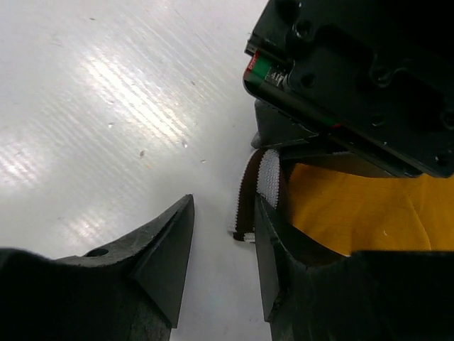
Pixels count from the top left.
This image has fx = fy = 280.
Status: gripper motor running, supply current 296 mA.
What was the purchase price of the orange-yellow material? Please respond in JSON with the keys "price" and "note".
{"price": null, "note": "The price cannot be determined from the photograph."}
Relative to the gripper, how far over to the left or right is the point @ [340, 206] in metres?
0.072 m right
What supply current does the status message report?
296 mA
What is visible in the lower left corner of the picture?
It is a black gripper finger with a tapered tip.
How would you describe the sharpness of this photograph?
The photograph is somewhat soft and grainy, with little fine detail.
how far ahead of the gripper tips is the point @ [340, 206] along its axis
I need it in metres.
About 0.011 m
